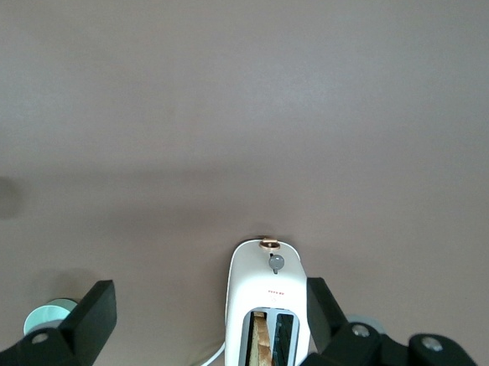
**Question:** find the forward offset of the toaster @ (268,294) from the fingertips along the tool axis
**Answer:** Approximately 31.9 cm

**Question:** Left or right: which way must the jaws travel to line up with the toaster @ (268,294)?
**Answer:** Right

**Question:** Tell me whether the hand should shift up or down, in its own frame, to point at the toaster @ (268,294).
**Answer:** Down

